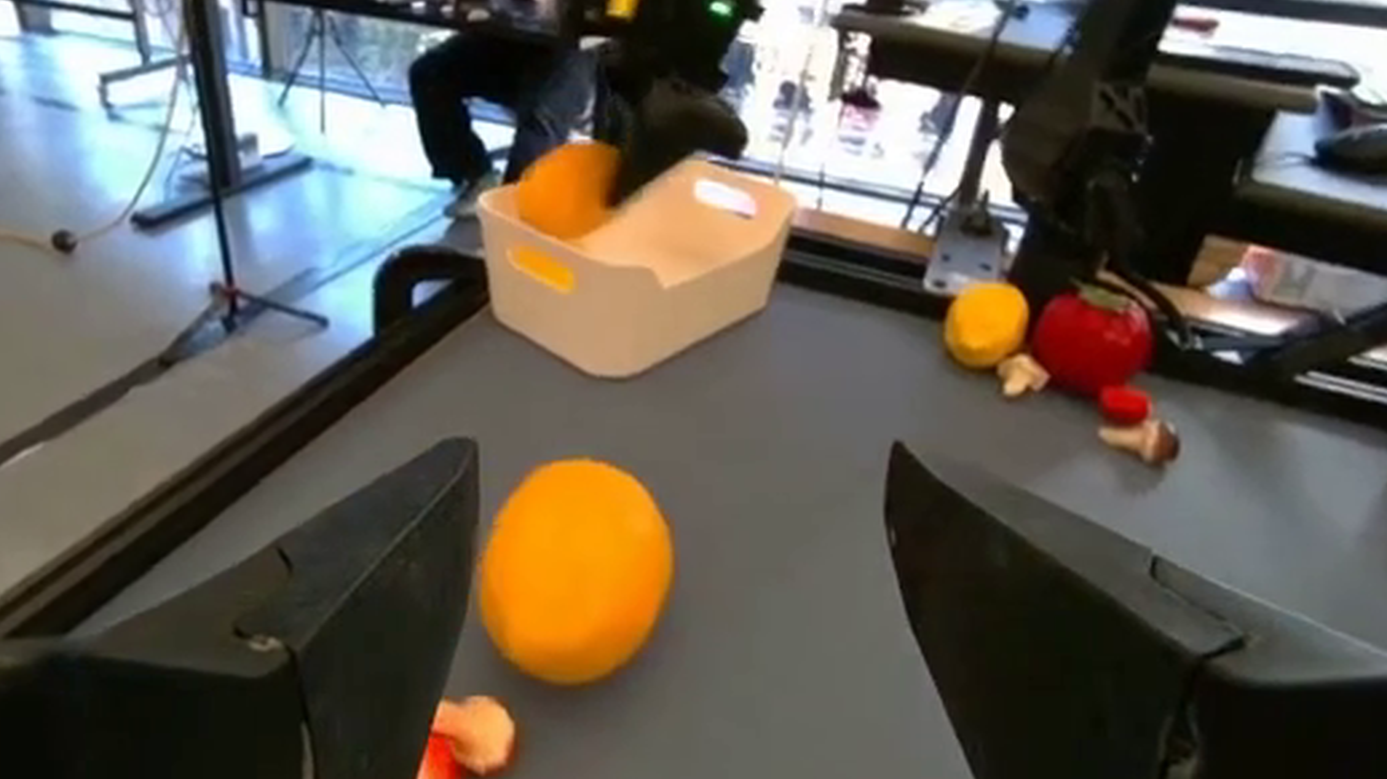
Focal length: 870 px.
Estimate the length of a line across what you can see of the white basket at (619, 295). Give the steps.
Real size ≈ 20.1 cm
Opposite edges: (490, 291), (784, 251)
Size in pixels = sqrt((784 - 490)^2 + (291 - 251)^2) = 297 px
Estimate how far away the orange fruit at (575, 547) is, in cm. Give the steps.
Real size ≈ 8.2 cm
Opposite edges: (575, 461), (575, 683)
Size in pixels = 683 - 461 = 222 px
Depth = focal length * real size / size in pixels = 870 * 8.2 / 222 = 32.1 cm
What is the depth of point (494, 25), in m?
2.002
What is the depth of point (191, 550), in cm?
38.3
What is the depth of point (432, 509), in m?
0.084
